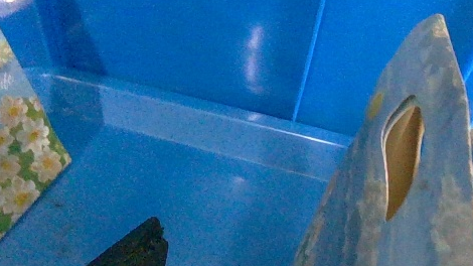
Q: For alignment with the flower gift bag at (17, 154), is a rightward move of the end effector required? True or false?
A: false
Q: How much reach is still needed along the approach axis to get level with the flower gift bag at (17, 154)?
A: 120 millimetres
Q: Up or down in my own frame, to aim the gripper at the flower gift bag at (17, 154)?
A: down
